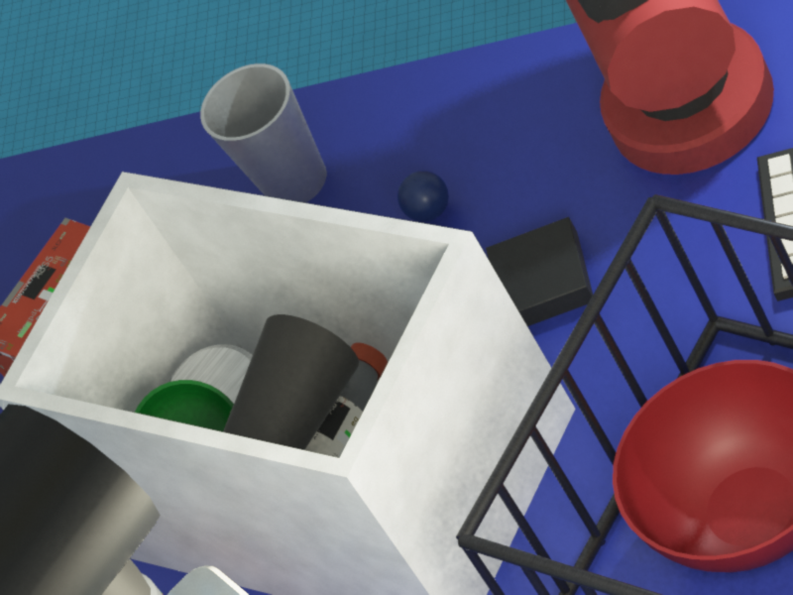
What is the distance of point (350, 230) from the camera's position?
2.204 meters

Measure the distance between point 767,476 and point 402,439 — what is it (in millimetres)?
273

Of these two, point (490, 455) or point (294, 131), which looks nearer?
point (490, 455)

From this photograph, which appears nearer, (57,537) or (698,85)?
(57,537)

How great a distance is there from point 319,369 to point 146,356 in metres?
0.178

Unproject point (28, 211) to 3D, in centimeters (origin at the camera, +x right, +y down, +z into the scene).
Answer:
(-30.7, -7.1, 264.8)

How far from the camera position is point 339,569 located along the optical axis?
2.218m

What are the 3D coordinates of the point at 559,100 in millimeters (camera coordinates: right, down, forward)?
(128, -155, 2500)

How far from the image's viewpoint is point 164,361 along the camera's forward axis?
93.40 inches

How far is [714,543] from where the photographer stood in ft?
7.209

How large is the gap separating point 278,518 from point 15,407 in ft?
2.249

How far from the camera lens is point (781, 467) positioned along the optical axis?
2214 millimetres

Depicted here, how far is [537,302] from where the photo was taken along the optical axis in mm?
2360

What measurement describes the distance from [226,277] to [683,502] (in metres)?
0.388

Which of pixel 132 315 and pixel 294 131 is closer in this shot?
pixel 132 315

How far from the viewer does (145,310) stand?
2.343 metres

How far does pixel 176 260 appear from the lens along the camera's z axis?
2.366 metres
